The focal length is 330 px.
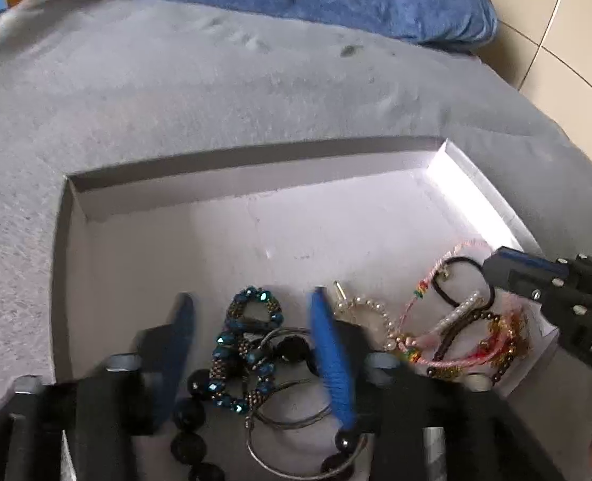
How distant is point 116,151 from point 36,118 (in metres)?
0.104

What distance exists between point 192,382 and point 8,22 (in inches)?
23.53

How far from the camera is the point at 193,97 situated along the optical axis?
279 mm

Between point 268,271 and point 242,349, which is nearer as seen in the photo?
point 242,349

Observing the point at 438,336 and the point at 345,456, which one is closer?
the point at 345,456

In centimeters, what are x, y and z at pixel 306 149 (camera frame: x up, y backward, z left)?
(5.8, -20.3, -0.7)

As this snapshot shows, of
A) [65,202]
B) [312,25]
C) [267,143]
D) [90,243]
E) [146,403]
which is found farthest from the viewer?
[312,25]

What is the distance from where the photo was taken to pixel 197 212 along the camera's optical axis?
0.623 ft

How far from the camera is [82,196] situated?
150 mm

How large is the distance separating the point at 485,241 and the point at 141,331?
257 millimetres

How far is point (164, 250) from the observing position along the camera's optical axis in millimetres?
168

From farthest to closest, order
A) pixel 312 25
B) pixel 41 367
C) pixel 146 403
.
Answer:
1. pixel 312 25
2. pixel 41 367
3. pixel 146 403

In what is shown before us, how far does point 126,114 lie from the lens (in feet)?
0.792

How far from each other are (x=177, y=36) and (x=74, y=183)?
1.155ft

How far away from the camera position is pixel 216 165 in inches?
7.14

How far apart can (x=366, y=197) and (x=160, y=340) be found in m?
0.184

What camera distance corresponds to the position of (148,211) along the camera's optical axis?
0.180m

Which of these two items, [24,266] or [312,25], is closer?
[24,266]

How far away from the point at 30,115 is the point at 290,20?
59.4cm

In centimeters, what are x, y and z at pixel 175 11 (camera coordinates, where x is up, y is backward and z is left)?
(43.2, -47.9, 21.6)

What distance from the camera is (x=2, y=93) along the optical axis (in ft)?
0.694

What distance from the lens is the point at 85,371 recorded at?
4.17 inches

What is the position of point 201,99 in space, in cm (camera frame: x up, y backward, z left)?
(13.3, -28.0, 8.7)
